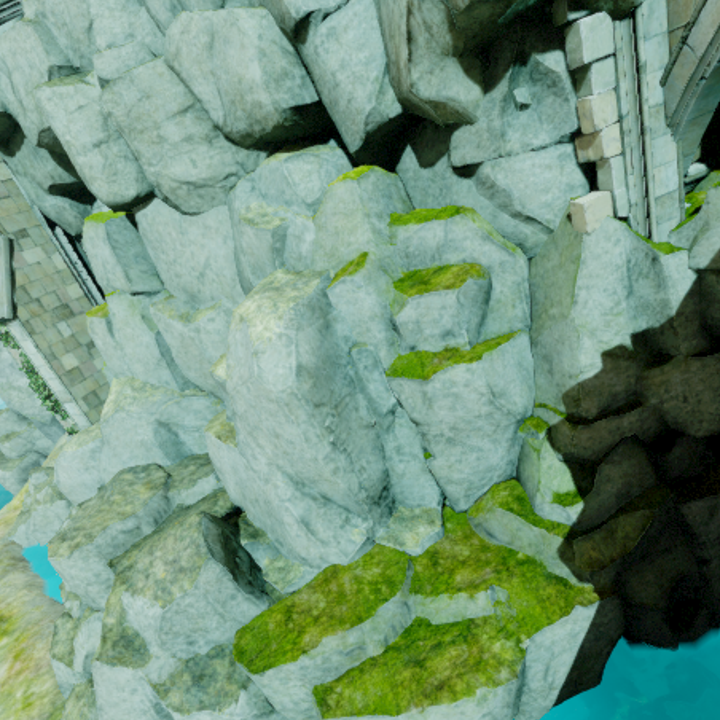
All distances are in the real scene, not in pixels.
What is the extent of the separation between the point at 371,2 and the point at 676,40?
4.46 metres

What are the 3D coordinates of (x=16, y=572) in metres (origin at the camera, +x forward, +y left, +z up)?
(19.78, 13.11, -8.26)

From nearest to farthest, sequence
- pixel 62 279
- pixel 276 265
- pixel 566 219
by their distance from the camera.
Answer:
pixel 566 219 < pixel 276 265 < pixel 62 279

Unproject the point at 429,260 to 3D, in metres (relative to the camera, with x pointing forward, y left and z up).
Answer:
(9.54, -1.30, 1.78)

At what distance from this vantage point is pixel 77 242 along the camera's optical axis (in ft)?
51.7

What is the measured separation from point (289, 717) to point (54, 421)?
24694mm

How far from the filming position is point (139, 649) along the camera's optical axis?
338 inches

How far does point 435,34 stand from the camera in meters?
7.42

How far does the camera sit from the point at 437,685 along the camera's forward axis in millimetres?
7479

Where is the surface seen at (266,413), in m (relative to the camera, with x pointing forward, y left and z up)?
(8.81, 1.57, -0.96)

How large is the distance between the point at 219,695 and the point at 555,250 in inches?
366

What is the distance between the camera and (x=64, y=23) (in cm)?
1147

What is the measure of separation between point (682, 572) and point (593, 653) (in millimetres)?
2169

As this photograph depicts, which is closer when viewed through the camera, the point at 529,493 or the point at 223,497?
the point at 529,493

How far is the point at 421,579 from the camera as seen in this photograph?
903cm

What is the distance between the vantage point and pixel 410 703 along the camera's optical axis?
7458 mm

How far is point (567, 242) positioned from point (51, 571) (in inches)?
887

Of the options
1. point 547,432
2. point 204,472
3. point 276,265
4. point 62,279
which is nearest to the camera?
point 547,432

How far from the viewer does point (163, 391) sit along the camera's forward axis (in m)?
14.2

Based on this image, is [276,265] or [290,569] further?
[276,265]

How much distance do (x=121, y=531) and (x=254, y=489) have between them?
3.53 m

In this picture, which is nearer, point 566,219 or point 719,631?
point 566,219

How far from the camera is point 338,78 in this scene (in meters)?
8.98
